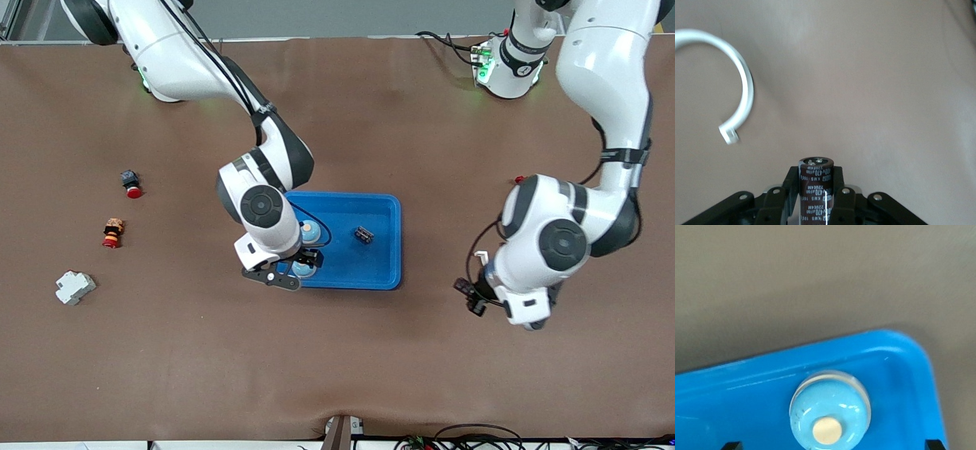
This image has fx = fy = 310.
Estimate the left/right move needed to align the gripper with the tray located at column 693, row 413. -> left by 0.122 m
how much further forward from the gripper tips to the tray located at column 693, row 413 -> about 0.090 m
